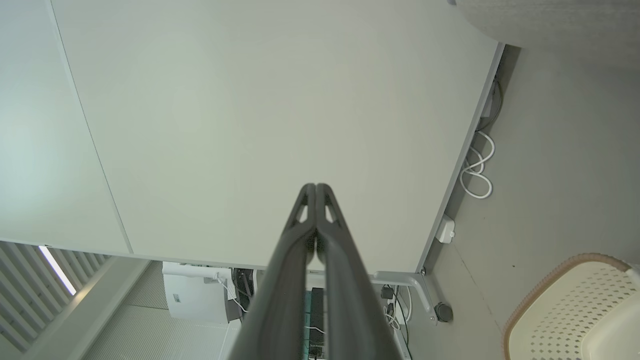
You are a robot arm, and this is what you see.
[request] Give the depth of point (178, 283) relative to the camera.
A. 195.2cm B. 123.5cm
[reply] B. 123.5cm
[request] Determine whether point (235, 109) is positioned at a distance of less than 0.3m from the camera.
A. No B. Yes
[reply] A. No
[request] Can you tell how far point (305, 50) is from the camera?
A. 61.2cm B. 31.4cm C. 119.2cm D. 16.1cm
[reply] A. 61.2cm
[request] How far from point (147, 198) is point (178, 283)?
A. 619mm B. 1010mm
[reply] A. 619mm
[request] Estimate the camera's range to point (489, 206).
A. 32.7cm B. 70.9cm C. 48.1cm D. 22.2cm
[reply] B. 70.9cm
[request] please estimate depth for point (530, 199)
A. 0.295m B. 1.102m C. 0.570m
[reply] C. 0.570m
